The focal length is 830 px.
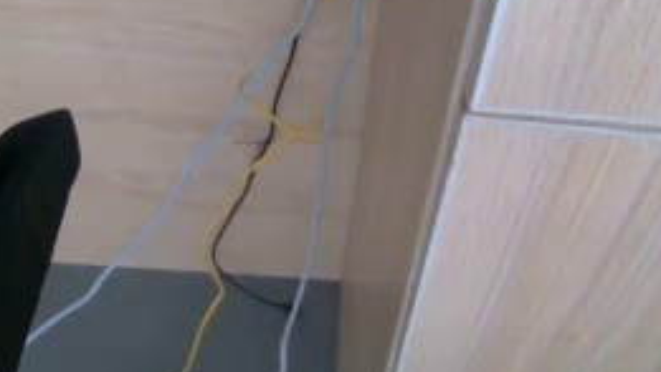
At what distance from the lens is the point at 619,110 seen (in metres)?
0.39

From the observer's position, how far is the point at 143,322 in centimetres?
130.4

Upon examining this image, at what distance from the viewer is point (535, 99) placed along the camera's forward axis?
392 mm

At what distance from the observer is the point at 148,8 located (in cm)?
99.6

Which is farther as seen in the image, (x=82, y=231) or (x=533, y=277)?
(x=82, y=231)

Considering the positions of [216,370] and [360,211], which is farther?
[216,370]

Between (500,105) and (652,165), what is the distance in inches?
3.34

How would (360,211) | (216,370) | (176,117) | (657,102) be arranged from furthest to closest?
1. (216,370)
2. (176,117)
3. (360,211)
4. (657,102)

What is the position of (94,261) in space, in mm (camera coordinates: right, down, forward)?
(-374, 123, 1367)

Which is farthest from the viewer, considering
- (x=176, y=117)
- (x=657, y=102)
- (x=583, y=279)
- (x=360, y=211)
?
(x=176, y=117)

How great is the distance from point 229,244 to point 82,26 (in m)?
0.43

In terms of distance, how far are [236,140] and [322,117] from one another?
129 mm

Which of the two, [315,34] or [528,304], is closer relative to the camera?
[528,304]

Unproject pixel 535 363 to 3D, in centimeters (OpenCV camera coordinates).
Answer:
(13.6, 11.7, 55.3)

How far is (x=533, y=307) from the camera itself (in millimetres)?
507

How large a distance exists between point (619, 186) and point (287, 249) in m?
0.91

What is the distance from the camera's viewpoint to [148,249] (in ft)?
4.38

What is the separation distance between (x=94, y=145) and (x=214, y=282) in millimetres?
310

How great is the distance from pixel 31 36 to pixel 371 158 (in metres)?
0.46

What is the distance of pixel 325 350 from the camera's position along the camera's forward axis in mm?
1280

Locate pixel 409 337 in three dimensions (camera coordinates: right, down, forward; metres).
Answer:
(0.052, 0.099, 0.548)

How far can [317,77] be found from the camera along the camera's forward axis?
1.04 meters

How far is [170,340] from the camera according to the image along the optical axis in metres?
1.29
